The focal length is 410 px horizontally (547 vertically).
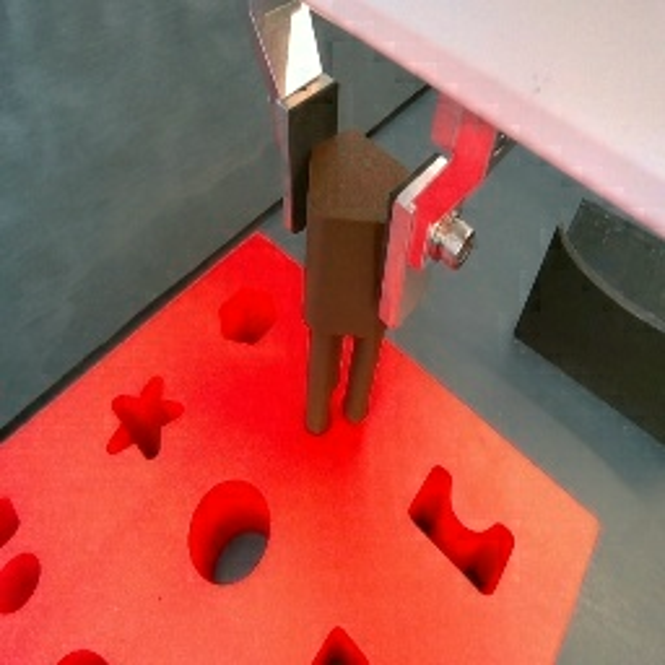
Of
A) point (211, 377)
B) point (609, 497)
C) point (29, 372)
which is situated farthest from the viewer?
point (29, 372)

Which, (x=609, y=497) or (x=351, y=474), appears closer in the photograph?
(x=351, y=474)

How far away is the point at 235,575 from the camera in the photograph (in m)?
0.21

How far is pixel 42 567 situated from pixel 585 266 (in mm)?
305

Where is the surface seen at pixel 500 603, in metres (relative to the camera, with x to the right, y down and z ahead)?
(0.071, 0.082, 0.164)

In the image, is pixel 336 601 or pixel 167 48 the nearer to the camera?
pixel 336 601

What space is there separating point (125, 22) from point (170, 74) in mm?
38

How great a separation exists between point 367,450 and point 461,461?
4.5 centimetres

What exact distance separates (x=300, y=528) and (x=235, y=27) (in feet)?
1.04

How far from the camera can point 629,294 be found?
307 mm

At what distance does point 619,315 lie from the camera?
0.784 ft

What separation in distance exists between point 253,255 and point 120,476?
0.13 m

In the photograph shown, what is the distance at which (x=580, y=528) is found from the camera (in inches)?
7.06

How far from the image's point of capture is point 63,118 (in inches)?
10.83

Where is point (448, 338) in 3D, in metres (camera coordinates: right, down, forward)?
(0.090, 0.002, 0.297)

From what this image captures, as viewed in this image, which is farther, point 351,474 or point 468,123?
point 351,474

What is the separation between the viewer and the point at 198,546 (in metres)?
0.19

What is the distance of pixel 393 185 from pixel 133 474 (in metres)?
0.15

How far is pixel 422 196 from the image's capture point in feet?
0.35

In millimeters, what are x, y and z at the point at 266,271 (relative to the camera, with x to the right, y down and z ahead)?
(-37, -31, 259)

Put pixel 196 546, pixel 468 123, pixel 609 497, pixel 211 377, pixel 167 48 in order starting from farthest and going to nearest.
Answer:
1. pixel 167 48
2. pixel 609 497
3. pixel 211 377
4. pixel 196 546
5. pixel 468 123

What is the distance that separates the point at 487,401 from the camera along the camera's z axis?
271mm

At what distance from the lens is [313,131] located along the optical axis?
138 mm
